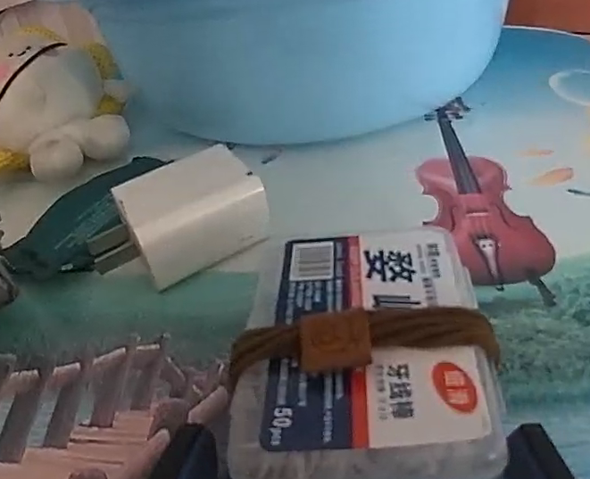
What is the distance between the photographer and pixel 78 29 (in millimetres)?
1024

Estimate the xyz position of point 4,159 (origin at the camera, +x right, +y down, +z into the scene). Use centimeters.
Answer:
(-14.5, -4.2, 24.3)

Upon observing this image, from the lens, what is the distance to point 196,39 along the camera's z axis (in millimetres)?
186

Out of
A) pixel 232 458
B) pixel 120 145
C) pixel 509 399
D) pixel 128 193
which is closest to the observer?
pixel 232 458

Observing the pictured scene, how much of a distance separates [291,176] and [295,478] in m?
0.144

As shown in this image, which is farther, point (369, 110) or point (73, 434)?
point (369, 110)

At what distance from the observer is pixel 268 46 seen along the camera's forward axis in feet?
0.607

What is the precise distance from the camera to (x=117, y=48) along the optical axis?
218 mm

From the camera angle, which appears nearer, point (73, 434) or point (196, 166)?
point (73, 434)

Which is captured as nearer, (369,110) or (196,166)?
(196,166)

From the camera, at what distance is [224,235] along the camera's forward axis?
0.178 metres

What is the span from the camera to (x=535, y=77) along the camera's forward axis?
0.271m

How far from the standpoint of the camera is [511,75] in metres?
0.273

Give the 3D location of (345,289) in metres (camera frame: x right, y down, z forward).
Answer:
(0.012, 0.012, 0.128)

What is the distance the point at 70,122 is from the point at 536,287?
22.1cm

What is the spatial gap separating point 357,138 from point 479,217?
0.241 ft

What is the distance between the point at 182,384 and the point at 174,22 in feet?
0.399

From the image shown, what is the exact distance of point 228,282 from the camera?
178mm

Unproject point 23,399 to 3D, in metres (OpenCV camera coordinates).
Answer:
(-0.086, 0.047, 0.152)

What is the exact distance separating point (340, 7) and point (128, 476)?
0.510 feet

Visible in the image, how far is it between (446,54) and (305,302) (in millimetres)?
133

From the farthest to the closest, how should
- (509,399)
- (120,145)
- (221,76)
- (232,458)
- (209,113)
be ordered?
(120,145)
(209,113)
(221,76)
(509,399)
(232,458)

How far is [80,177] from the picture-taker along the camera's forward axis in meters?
0.246
